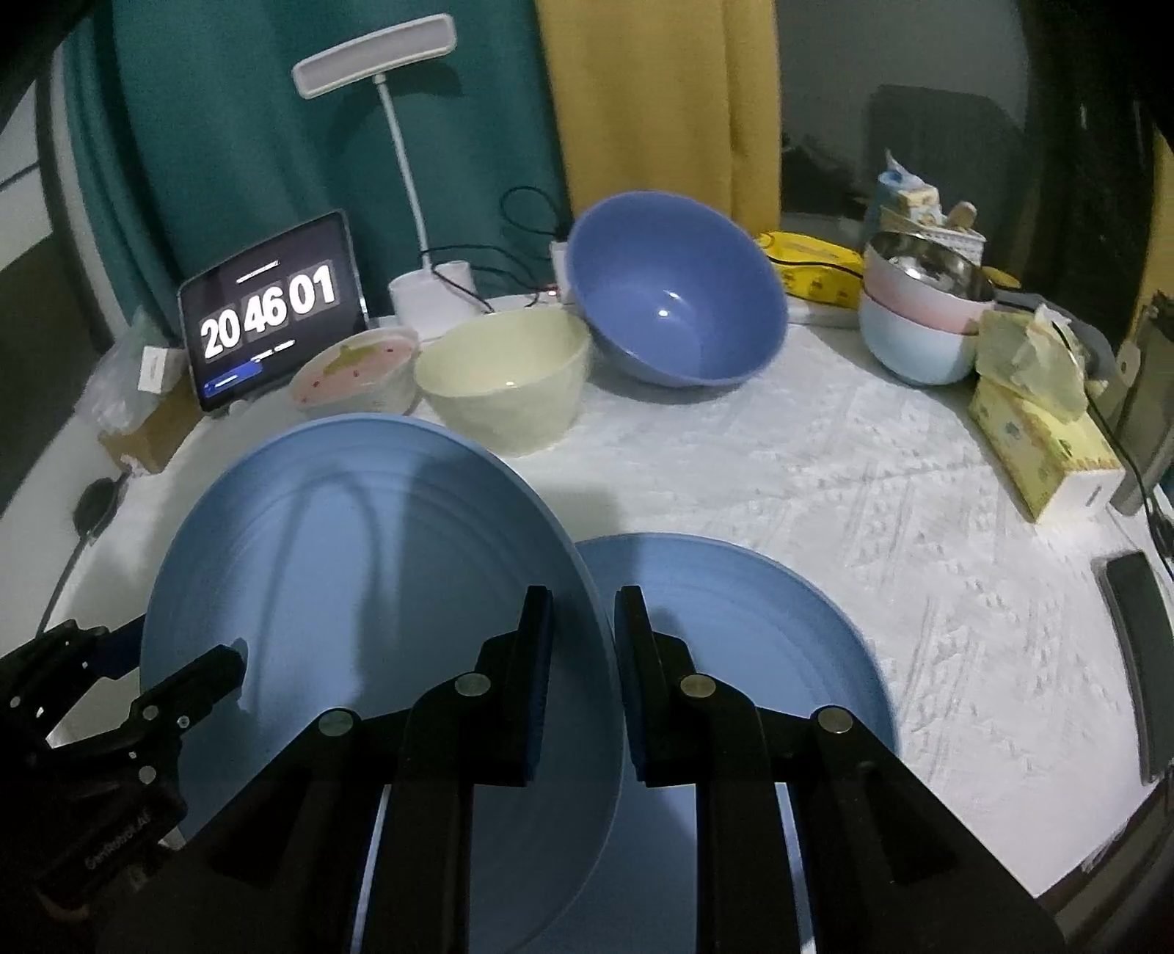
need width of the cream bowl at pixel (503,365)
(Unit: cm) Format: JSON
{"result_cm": 9.7}
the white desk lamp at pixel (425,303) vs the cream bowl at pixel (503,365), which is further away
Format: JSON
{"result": "white desk lamp"}
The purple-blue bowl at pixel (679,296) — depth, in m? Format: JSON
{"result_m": 0.350}
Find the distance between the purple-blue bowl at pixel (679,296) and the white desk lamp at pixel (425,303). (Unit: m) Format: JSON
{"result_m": 0.258}
